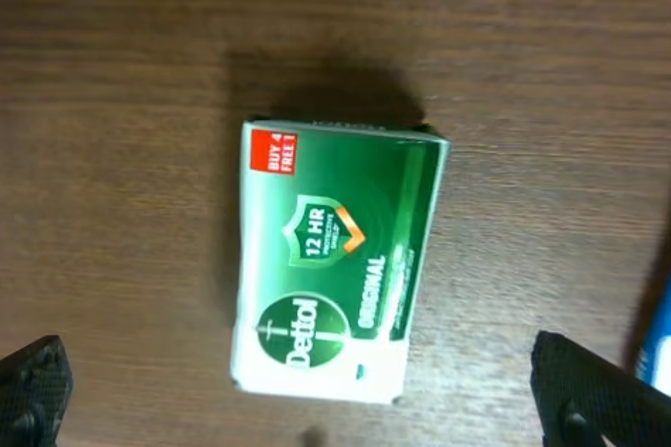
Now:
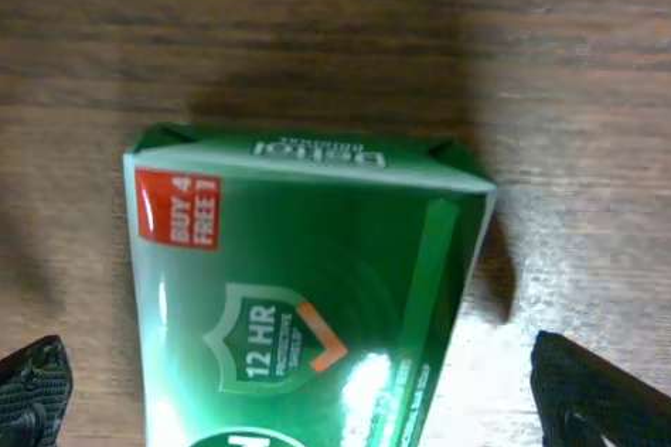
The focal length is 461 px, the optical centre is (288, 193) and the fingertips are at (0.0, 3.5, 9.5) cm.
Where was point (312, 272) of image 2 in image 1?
[345, 188]
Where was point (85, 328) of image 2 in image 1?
[190, 254]
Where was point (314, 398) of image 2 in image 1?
[345, 270]
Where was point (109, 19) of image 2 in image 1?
[227, 54]
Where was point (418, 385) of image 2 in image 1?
[407, 264]
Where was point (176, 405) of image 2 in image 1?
[261, 276]
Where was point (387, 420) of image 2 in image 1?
[389, 287]
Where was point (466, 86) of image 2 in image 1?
[423, 98]
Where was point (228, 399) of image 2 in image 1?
[293, 272]
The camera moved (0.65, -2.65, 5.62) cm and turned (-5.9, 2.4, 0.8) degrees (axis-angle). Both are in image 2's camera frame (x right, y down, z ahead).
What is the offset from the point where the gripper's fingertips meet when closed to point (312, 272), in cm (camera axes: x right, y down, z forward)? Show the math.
In image 1: (345, 188)
Lens distortion: small
With the camera's turn undone = (345, 188) rotated by (5.9, -2.4, -0.8) degrees = (325, 140)
Disparity in y = 140 - 272 = -132 px
Pixels from centre = 140 - 193 = -53 px
Depth = (focal length * move down - pixels from centre * move ahead) / disparity = (461 * (-2.65) - (-53) * 5.62) / (-132) = (-1221.65 - (-297.86)) / (-132) = -923.79 / (-132) = 7.0 cm
Right of the camera = (x - centre x) * depth / focal length = (312 - 288) * 7.0 / 461 = 0.4 cm
Down from the camera = (y - centre y) * depth / focal length = (272 - 193) * 7.0 / 461 = 1.2 cm
From the fingertips = (right, down, depth) - fingertips = (0.4, 1.2, 7.0) - (0.0, 3.5, 9.5) = (0.4, -2.3, -2.5) cm
Between the fingers? no
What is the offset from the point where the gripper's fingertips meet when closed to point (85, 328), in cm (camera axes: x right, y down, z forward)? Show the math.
In image 1: (190, 254)
Lens distortion: small
With the camera's turn undone = (190, 254) rotated by (5.9, -2.4, -0.8) degrees = (171, 208)
Disparity in y = 208 - 328 = -120 px
Pixels from centre = 208 - 193 = 15 px
Depth = (focal length * move down - pixels from centre * move ahead) / disparity = (461 * (-2.65) - 15 * 5.62) / (-120) = (-1221.65 - 84.3) / (-120) = -1305.95 / (-120) = 10.9 cm
Right of the camera = (x - centre x) * depth / focal length = (85 - 288) * 10.9 / 461 = -4.8 cm
Down from the camera = (y - centre y) * depth / focal length = (328 - 193) * 10.9 / 461 = 3.2 cm
From the fingertips = (right, down, depth) - fingertips = (-4.8, 3.2, 10.9) - (0.0, 3.5, 9.5) = (-4.8, -0.3, 1.4) cm
Between the fingers? maybe
